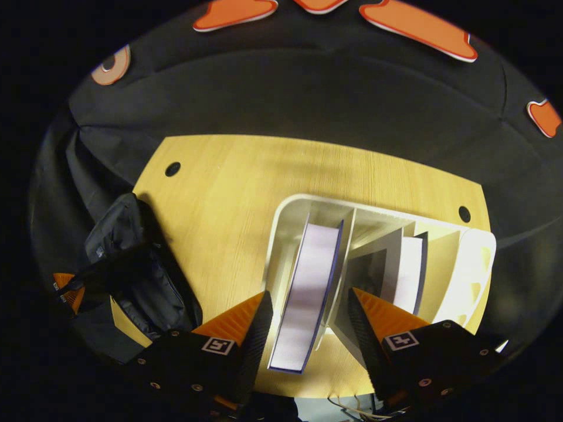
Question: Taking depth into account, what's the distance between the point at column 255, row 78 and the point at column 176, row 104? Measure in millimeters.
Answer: 229

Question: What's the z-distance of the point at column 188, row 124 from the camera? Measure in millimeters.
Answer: 438

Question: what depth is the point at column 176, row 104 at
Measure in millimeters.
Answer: 335

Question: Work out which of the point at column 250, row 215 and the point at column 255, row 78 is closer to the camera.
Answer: point at column 255, row 78

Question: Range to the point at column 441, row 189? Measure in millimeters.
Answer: 363

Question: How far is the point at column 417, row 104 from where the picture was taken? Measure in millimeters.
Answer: 205

